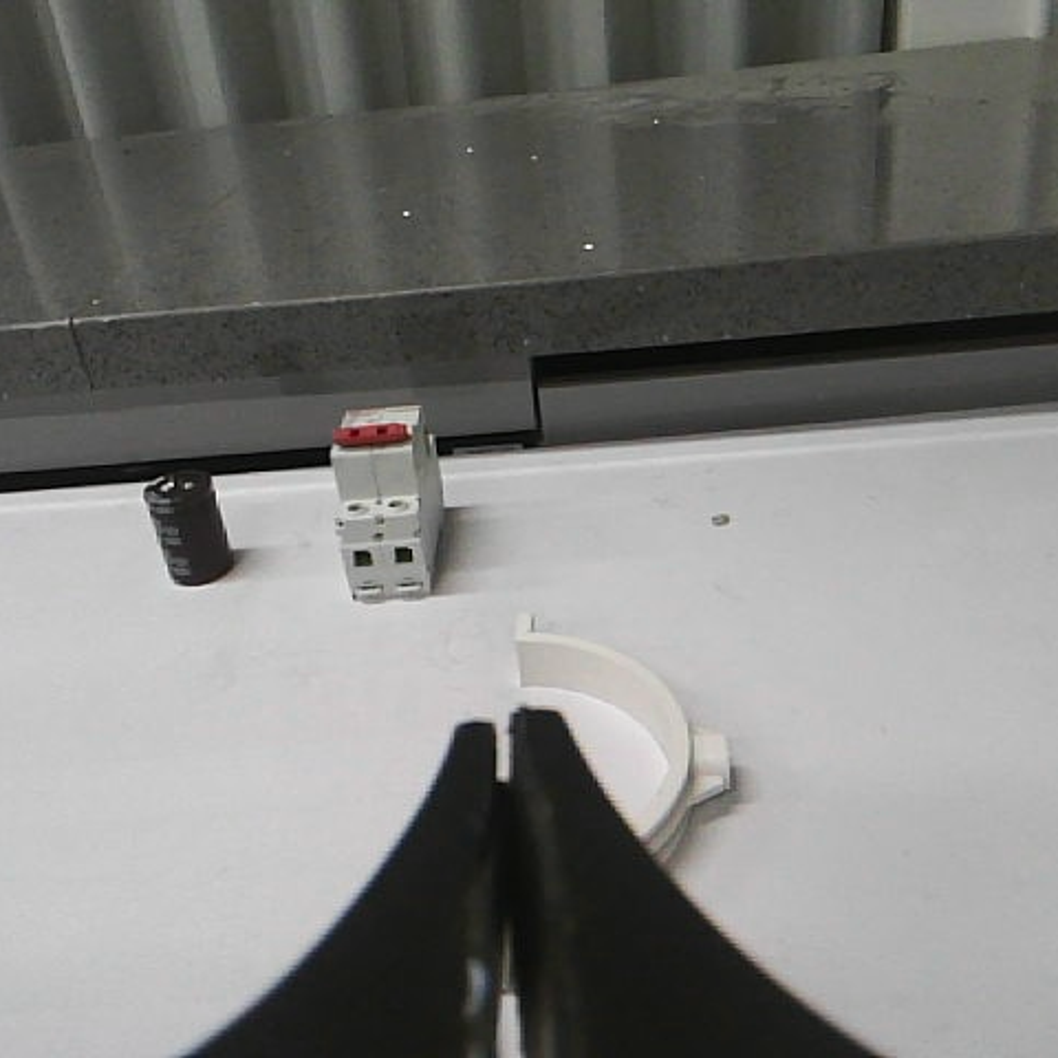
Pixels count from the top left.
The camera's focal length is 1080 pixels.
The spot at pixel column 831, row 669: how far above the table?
around 0.0 centimetres
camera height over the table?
around 25.6 centimetres
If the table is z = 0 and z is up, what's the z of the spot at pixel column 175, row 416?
around 3.5 centimetres
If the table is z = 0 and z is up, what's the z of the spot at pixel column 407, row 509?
around 4.1 centimetres
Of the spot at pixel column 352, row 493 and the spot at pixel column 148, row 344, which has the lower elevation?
the spot at pixel column 352, row 493
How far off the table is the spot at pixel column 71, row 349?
around 8.2 centimetres
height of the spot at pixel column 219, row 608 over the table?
around 0.0 centimetres
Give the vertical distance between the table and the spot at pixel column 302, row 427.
around 2.3 centimetres
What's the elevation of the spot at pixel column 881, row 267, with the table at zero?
around 8.6 centimetres
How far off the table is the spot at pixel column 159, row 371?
around 6.5 centimetres
